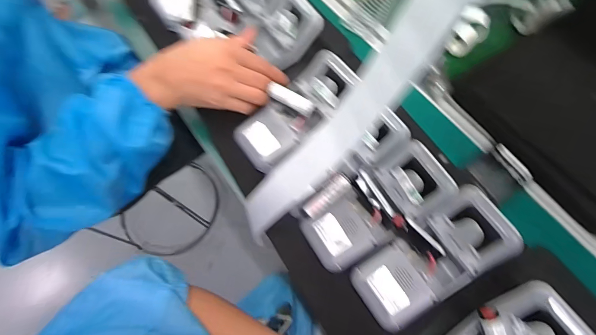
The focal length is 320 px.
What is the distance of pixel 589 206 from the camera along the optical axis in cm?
38.4

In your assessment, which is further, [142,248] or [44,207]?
[142,248]

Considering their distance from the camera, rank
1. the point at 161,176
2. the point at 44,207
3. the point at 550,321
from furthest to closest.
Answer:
the point at 161,176
the point at 44,207
the point at 550,321

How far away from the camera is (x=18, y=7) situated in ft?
1.355

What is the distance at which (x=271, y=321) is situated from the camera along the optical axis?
47.0 centimetres

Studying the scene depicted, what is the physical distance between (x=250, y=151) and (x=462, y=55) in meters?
0.346

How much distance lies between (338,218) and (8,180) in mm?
353

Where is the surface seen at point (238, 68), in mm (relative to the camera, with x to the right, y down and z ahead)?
(-71, -118, 385)

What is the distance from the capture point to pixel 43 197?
362 millimetres

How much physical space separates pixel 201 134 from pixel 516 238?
401mm

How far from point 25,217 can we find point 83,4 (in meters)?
1.465

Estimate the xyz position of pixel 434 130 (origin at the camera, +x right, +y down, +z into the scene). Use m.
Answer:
(0.195, -0.053, 0.463)

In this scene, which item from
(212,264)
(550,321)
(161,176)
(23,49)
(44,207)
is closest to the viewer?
(550,321)

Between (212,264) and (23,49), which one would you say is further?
(212,264)

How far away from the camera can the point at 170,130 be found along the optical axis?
414 mm

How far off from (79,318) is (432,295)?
33.4cm

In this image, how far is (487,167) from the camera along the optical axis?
42.0cm

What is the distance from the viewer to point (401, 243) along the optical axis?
36.2 centimetres

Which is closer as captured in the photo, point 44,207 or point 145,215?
point 44,207

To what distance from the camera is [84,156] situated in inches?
14.53

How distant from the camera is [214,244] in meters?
1.141

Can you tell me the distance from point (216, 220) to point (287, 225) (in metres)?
0.827

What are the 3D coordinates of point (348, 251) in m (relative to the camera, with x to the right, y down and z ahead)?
(0.057, 0.094, 0.364)
